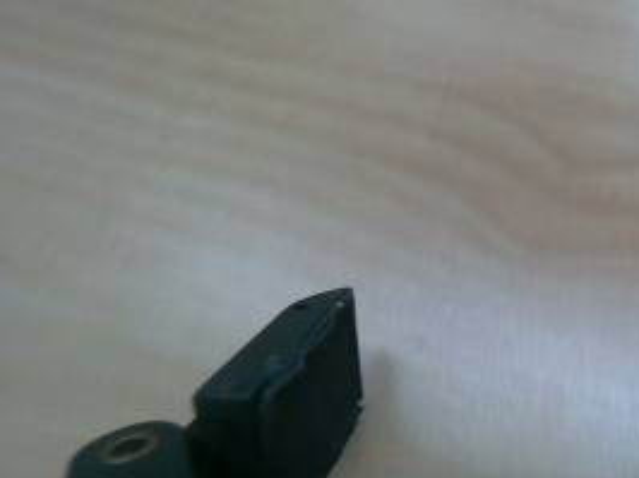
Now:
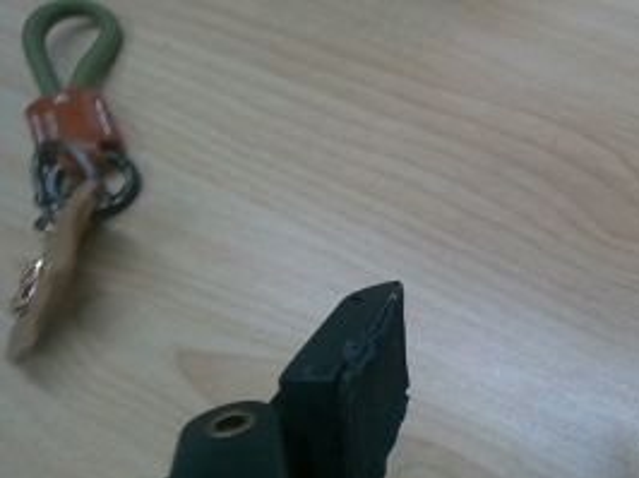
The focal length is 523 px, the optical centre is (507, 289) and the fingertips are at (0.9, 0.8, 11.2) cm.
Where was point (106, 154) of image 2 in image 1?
out of view
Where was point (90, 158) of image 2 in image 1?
out of view
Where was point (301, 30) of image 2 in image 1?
out of view
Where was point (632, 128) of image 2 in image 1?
[544, 89]
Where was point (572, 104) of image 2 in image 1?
[458, 64]
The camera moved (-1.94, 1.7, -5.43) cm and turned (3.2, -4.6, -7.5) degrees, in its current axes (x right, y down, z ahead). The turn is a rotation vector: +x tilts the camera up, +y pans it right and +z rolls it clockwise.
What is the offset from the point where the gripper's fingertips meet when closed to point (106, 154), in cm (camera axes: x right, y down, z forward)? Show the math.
Same point in image 1: out of view, so can't triangulate
Depth by eye ≈ 18.5 cm
Right of the camera = (x - centre x) * depth / focal length = (106 - 507) * 18.5 / 523 = -14.2 cm
Down from the camera = (y - centre y) * depth / focal length = (154 - 289) * 18.5 / 523 = -4.8 cm
Offset = (right, down, depth) - fingertips = (-14.2, -4.8, 18.5) - (0.9, 0.8, 11.2) = (-15.1, -5.6, 7.3) cm
Is that point where the fingertips would close? no
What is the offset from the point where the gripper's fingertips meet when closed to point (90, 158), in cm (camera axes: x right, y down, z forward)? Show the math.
Same point in image 1: out of view, so can't triangulate
Depth by eye ≈ 18.0 cm
Right of the camera ≈ -14.5 cm
Down from the camera ≈ -4.6 cm
Offset = (right, down, depth) - fingertips = (-14.5, -4.6, 18.0) - (0.9, 0.8, 11.2) = (-15.4, -5.4, 6.8) cm
Is that point where the fingertips would close? no
